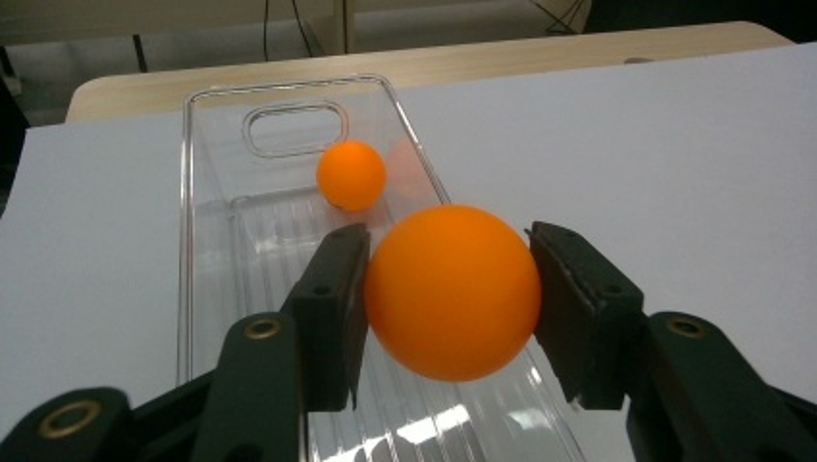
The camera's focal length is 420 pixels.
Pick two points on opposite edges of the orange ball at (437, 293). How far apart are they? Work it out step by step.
True size ≈ 3.7 cm
Edges: (365, 293), (540, 293)
Apparent size = 540 - 365 = 175 px
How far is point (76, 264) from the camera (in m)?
0.22
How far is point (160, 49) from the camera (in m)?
1.59
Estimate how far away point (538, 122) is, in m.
0.33
